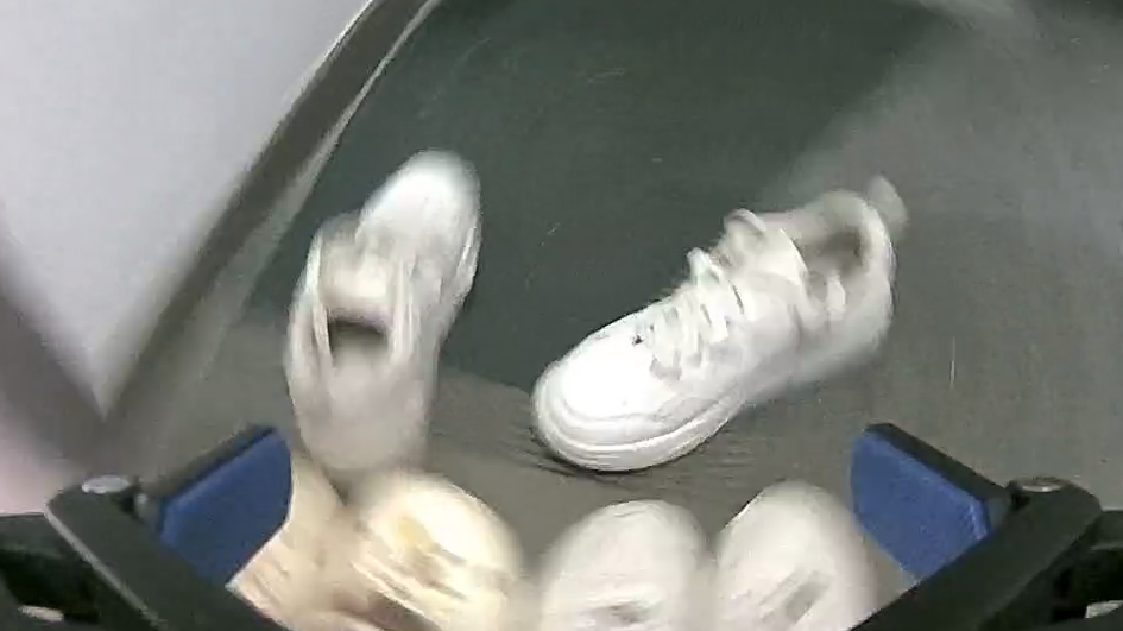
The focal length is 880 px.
<question>From this camera angle, which side of the white shoe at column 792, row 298 should you search to find the white sneaker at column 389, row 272: left or right?</question>
<answer>left</answer>
<question>Suppose a straight sweep across the picture passes the white sneaker and then the white shoe. Does it end on the right or left side?</question>
<answer>right</answer>
